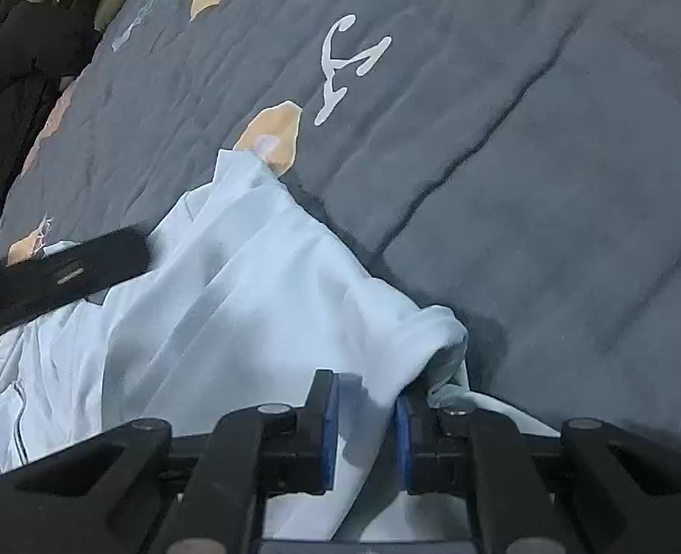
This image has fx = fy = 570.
what depth is the surface at 187,187 at
In centimetres, please. Just the number.
=> 35.3
I'm trying to figure out how much farther back the surface at 359,322 is than the bunched cuff at 436,338. Any idea in centimetres? Just the number.
=> 2.1
How far is the bunched cuff at 436,338 located from the black coat at 8,89 in centimetres? Just the number.
=> 132.6
camera to the black coat at 8,89 distance pls
In centimetres, please. Just the number.
=> 111.5
